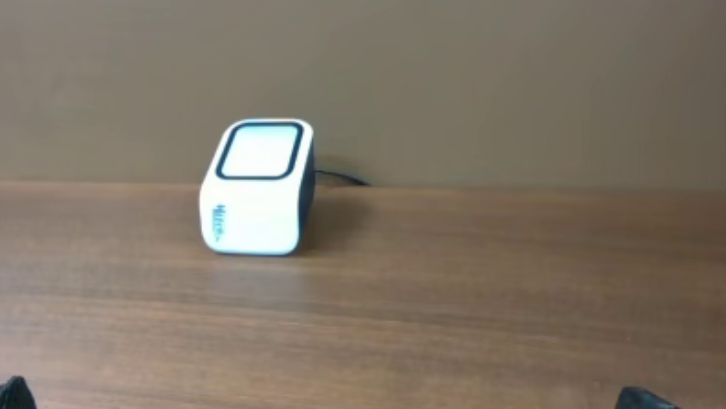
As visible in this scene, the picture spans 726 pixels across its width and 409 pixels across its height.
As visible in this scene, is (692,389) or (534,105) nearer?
(692,389)

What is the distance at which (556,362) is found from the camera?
1.268ft

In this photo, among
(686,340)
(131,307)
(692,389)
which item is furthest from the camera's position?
(131,307)

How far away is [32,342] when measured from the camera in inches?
16.60

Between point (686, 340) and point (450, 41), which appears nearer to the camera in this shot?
point (686, 340)

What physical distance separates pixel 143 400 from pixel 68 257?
225 millimetres

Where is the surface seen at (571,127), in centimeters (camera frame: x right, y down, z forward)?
(20.2, -7.5, 59.3)

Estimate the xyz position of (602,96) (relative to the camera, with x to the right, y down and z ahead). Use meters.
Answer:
(0.225, -0.102, 0.575)

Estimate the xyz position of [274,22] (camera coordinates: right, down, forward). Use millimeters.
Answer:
(-89, -181, 585)

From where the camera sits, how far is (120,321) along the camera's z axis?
43.9 centimetres

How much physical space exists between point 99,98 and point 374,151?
31.4 centimetres

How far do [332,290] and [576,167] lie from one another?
29.6cm

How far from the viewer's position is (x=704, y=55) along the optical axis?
0.548 meters

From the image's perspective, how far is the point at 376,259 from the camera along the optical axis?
50.9 centimetres

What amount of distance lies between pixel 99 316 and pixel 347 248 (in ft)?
0.691

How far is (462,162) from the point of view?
0.625 m

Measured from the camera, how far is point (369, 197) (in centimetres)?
62.1

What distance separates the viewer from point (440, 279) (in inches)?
18.75

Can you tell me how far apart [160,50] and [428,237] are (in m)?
0.342

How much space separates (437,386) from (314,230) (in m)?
0.230

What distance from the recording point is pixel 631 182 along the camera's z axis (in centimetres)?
61.0

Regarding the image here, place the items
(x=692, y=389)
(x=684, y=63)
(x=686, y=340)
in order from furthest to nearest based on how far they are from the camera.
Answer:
1. (x=684, y=63)
2. (x=686, y=340)
3. (x=692, y=389)

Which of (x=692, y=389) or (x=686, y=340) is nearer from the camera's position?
(x=692, y=389)
